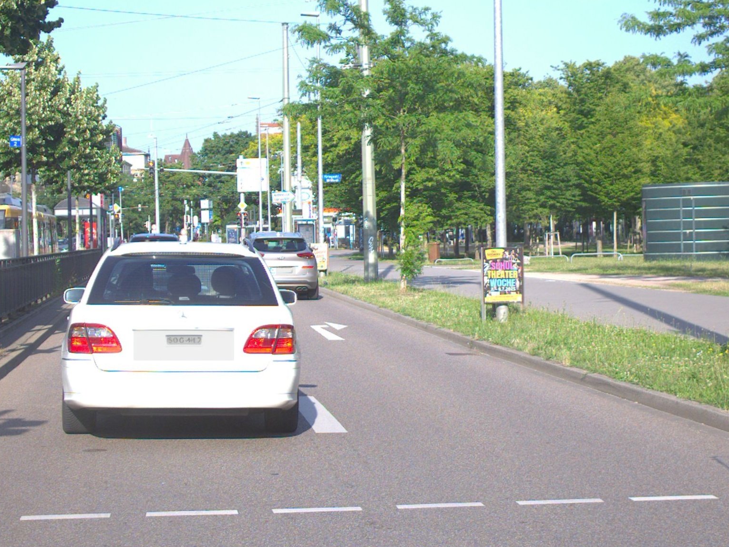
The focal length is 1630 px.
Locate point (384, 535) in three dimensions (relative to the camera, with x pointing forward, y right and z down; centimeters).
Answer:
(832, 10, 132)

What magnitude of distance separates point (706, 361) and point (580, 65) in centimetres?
6415

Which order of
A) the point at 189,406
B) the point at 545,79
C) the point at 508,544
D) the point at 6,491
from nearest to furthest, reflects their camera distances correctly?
the point at 508,544 < the point at 6,491 < the point at 189,406 < the point at 545,79

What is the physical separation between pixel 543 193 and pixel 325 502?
218 feet

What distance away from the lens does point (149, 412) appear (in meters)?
11.1

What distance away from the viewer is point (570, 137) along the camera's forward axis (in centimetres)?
7524

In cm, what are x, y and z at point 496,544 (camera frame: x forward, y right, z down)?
(820, 66, 135)

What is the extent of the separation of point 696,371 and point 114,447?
6652 millimetres

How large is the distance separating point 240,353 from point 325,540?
314 cm

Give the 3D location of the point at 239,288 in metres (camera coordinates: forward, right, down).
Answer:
(11.33, -0.87, 0.10)

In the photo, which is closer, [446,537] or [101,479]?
[446,537]

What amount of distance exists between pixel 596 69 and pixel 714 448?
68.1 meters

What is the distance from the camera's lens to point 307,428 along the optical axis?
38.3ft

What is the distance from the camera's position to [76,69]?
40058mm

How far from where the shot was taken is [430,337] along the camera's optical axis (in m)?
25.0

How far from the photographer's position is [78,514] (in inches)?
356

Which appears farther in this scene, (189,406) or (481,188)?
(481,188)

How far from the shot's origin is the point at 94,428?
11879 mm

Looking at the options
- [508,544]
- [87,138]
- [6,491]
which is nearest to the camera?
[508,544]

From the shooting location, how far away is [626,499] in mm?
9501

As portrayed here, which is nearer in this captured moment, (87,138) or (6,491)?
(6,491)

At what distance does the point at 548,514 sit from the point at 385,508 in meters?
0.92

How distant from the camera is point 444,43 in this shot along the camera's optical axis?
3605 centimetres
